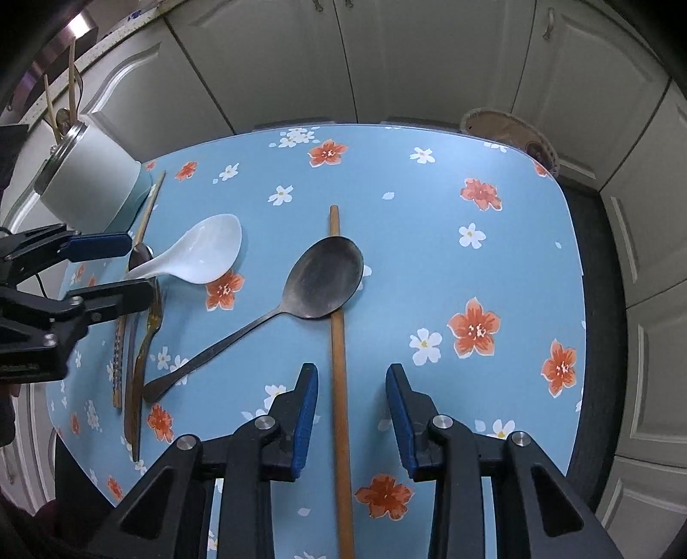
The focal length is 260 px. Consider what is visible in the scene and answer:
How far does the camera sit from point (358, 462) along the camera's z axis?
0.12 metres

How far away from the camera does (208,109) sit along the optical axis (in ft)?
1.94

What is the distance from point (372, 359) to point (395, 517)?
0.09 meters

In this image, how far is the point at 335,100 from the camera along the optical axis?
614 mm

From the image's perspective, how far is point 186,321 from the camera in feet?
0.51

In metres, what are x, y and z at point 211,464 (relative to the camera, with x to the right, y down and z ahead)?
(-0.040, 0.047, 0.061)

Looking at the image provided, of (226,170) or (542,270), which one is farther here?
(226,170)

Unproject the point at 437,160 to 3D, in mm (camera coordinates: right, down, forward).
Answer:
(66, -104, 162)

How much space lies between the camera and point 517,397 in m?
0.12

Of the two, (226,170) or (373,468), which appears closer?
(373,468)

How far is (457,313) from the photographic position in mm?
133

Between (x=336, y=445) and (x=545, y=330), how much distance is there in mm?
134

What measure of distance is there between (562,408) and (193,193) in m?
0.32

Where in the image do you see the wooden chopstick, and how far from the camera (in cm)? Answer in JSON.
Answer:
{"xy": [338, 387], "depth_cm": 13.0}

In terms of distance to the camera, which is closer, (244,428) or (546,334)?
(244,428)

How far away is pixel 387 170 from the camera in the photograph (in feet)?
0.54

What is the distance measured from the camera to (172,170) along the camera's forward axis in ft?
0.69

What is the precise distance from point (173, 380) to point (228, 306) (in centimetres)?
6.6
